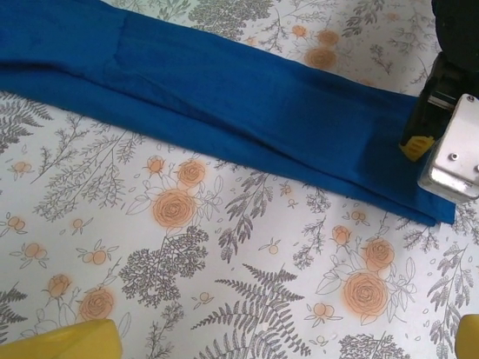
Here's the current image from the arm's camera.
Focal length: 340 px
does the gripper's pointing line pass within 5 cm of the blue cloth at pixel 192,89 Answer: no
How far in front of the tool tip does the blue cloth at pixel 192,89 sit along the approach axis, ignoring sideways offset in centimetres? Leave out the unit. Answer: 33.0
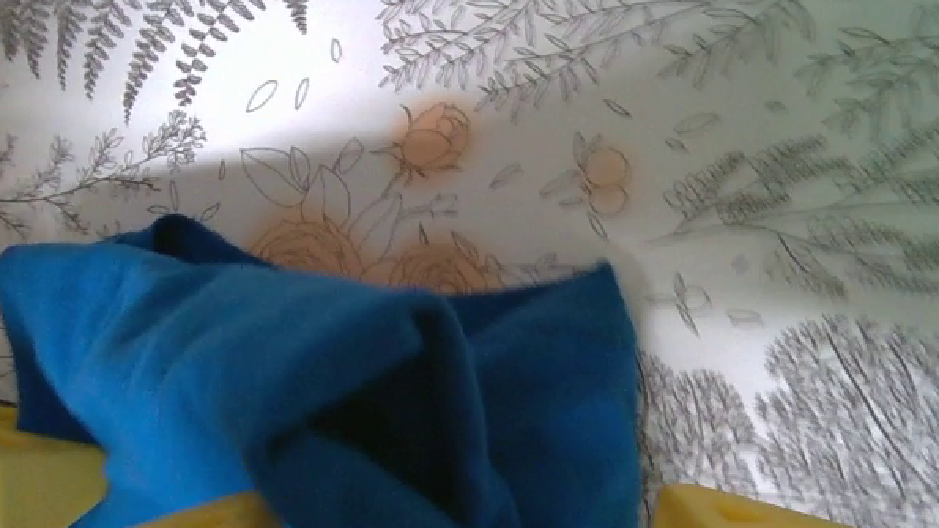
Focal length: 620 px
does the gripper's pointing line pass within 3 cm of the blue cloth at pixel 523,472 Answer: yes
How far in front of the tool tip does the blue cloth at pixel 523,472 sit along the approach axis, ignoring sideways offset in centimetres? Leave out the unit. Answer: 2.7
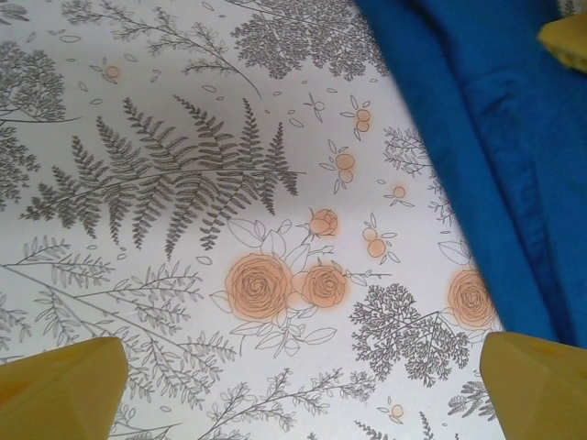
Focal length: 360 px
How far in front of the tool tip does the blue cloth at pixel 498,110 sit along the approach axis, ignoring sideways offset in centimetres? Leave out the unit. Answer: 20.2
